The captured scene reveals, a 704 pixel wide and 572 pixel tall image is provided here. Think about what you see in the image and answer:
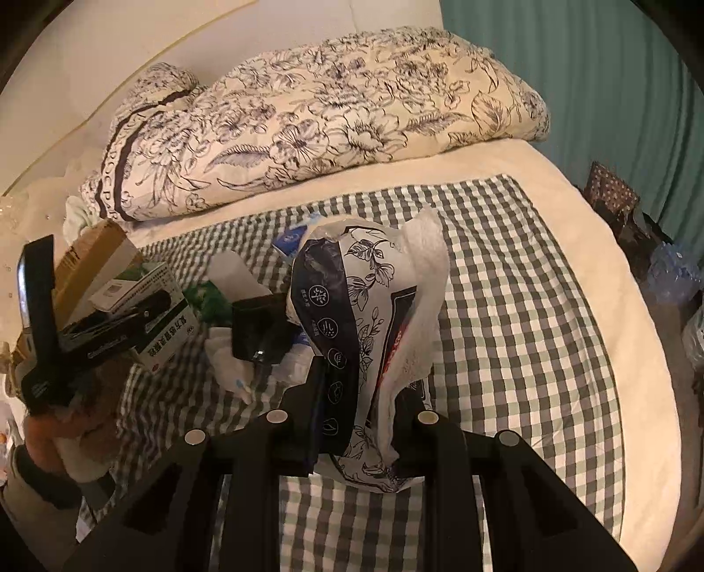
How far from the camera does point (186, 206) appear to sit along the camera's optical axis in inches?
17.91

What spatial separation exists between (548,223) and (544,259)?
0.07m

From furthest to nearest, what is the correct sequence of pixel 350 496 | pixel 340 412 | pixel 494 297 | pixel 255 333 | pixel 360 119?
pixel 360 119 → pixel 494 297 → pixel 255 333 → pixel 350 496 → pixel 340 412

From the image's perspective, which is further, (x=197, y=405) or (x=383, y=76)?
(x=383, y=76)

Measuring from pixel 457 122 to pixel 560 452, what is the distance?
49.5 centimetres

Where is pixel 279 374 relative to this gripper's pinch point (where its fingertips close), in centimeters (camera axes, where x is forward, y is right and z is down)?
(6.9, -5.7, 2.4)

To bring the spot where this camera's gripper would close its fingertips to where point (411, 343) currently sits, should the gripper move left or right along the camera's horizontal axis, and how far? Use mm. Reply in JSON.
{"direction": "right", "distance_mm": 20}

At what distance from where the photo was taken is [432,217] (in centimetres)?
10.2

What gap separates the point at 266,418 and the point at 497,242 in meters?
0.29

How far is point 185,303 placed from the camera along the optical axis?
0.22 meters

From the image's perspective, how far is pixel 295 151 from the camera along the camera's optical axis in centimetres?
40.7

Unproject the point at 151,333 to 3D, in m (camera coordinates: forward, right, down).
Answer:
(0.179, -0.165, 0.031)

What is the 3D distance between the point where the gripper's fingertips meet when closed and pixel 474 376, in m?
0.12

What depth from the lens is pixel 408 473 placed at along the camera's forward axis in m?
0.06

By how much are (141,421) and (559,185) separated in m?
0.67

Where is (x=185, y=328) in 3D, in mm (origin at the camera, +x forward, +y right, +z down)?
(219, -155, 31)

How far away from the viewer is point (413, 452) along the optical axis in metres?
0.07

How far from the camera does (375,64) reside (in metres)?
0.41

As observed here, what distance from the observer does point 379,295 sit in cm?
9.2

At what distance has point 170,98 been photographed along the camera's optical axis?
536 millimetres

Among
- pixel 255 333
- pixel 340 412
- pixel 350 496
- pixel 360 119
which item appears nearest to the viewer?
pixel 340 412

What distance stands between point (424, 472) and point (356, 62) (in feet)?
2.34

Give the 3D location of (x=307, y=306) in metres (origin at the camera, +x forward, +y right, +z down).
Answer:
(0.095, -0.015, 0.004)

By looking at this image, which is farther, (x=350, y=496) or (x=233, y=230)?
(x=233, y=230)

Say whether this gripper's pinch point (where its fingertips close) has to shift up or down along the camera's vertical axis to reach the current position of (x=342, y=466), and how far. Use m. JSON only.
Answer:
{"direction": "down", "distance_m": 0.037}

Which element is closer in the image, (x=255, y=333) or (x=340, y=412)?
(x=340, y=412)

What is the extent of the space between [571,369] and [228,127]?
0.60 meters
